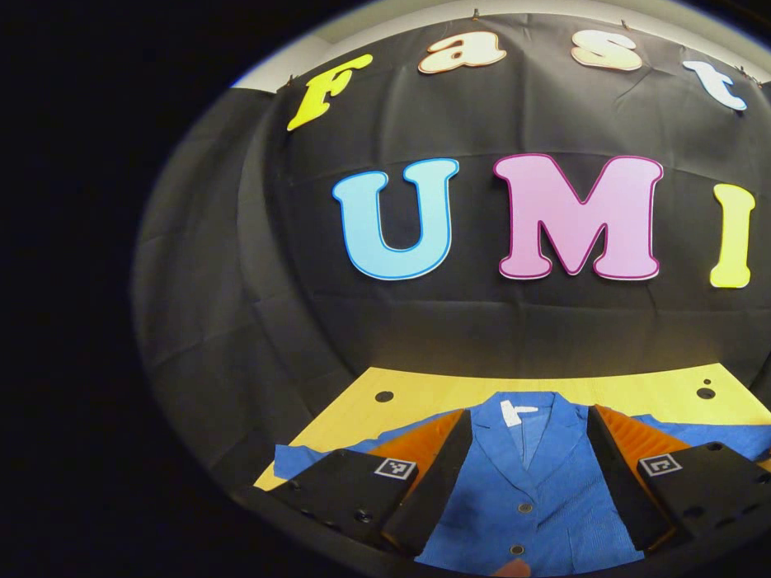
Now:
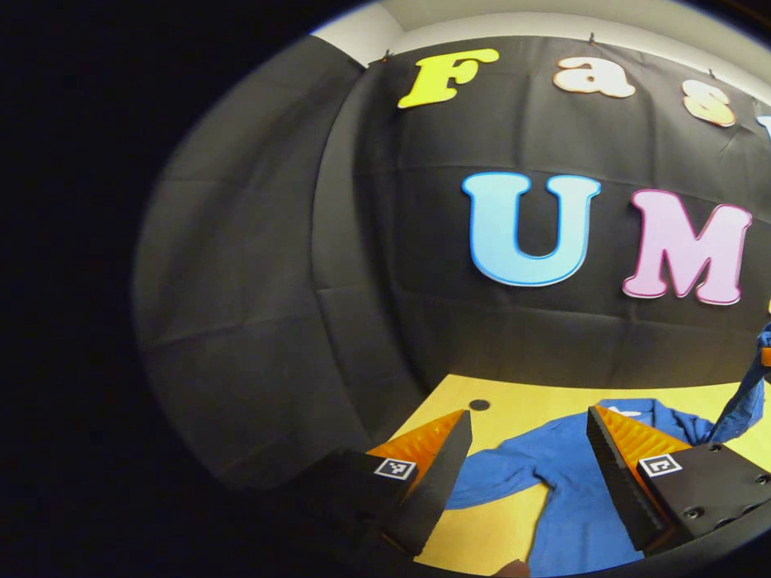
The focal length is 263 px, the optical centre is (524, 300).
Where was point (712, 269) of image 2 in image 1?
[611, 237]
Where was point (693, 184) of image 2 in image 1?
[576, 139]
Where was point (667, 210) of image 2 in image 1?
[538, 175]
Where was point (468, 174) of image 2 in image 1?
[337, 180]
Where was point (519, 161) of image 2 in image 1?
[377, 157]
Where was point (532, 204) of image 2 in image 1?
[392, 198]
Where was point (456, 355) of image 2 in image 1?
[373, 349]
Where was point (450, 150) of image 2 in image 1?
[323, 161]
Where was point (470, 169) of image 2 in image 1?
[340, 175]
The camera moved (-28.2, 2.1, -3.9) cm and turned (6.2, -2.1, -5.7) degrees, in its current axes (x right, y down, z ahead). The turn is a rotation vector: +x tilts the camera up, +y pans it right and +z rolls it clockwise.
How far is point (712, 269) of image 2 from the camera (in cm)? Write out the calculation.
Match in image 1: (611, 237)
Lens distortion: too large to triangulate
Estimated depth ~ 57.9 cm
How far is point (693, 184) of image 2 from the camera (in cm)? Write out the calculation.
Match in image 1: (576, 139)
Lens distortion: too large to triangulate
Estimated depth ~ 53.0 cm
